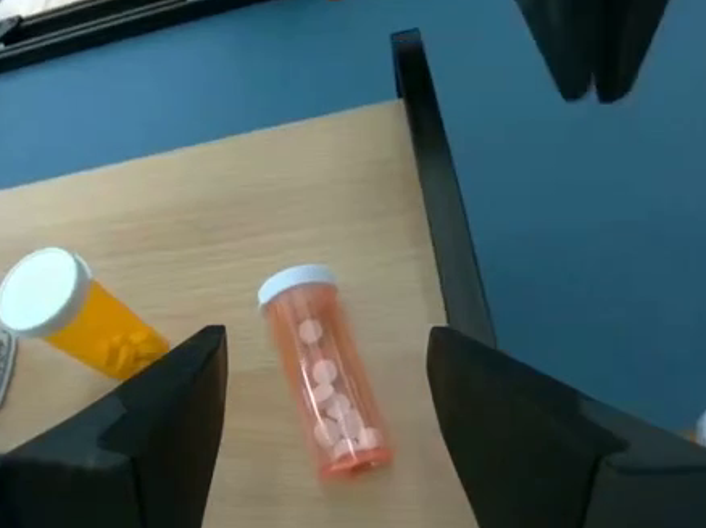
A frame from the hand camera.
### In a horizontally flipped copy of this photo, which side of the orange bottle located at (x=76, y=311) would the pink bottle located at (x=324, y=385) be on: left or right?
[1] right [2] left
[2]

### A tool is carried from the orange bottle located at (x=76, y=311) straight over to the pink bottle located at (x=324, y=385). Does it head right or left in the picture?
[1] right [2] left
[1]

